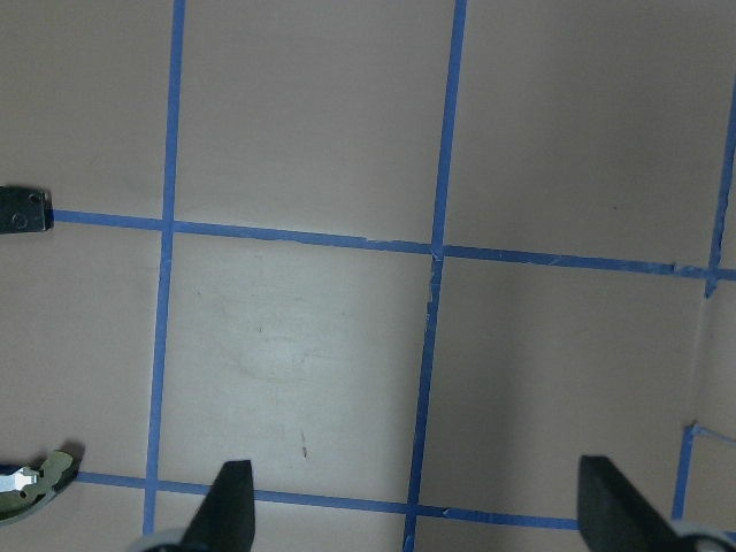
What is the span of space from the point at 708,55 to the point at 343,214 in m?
0.34

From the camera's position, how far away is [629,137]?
45.6cm

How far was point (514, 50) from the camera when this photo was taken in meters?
0.45

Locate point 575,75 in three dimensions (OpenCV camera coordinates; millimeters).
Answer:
(173, -170, 453)

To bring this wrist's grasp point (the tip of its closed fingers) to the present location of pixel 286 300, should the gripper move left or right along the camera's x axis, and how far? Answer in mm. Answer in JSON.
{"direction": "left", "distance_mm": 89}

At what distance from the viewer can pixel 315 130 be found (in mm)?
461

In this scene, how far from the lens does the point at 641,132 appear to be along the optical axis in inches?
17.95

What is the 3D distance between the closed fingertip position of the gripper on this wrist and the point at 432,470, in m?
0.35

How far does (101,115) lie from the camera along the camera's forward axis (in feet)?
1.52

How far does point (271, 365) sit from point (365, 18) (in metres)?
0.31

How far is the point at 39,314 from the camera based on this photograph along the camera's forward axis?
0.48 meters

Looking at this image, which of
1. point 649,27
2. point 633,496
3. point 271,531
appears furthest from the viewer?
point 271,531

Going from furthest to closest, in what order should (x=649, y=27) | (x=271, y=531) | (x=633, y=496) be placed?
1. (x=271, y=531)
2. (x=649, y=27)
3. (x=633, y=496)

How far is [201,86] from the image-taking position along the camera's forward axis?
0.46 meters

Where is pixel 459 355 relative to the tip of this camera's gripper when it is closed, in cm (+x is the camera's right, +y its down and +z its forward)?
(6.5, 1.4, 31.4)

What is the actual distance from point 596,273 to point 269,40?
0.35m

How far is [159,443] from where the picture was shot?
19.15 inches

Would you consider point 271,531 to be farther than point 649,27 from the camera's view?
Yes

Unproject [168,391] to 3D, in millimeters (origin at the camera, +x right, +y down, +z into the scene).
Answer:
(-186, 106, 482)

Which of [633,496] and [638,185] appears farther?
[638,185]

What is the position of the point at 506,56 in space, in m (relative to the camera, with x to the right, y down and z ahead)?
(0.114, -0.186, 0.453)

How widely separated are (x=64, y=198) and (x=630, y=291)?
50.6 centimetres

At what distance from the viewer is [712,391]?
47.3cm

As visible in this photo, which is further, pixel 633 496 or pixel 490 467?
pixel 490 467

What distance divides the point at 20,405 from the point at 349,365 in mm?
305

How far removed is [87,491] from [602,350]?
0.49 meters

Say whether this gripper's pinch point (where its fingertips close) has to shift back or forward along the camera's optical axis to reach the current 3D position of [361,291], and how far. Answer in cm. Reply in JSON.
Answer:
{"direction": "forward", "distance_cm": 31.1}
